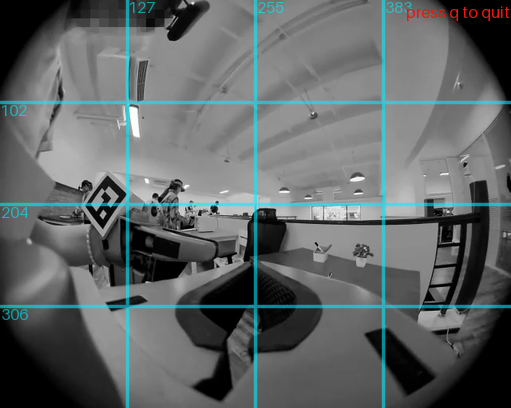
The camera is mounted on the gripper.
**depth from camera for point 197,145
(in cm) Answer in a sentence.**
Relative to the camera, point 197,145 sits at a depth of 412 centimetres.

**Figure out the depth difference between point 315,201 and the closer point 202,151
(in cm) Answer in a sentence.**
Relative to point 202,151, point 315,201 is further back by 196 centimetres.

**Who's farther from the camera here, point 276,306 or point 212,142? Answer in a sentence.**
Between point 276,306 and point 212,142, the one lying at greater depth is point 212,142.

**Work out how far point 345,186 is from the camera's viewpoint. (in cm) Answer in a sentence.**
From the viewpoint of this photo, point 345,186 is 559 centimetres away.

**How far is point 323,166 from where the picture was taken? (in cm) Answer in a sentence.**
Relative to the camera, point 323,166 sits at a depth of 522 centimetres.

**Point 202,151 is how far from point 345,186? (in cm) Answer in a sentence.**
Point 345,186 and point 202,151 are 716 centimetres apart.

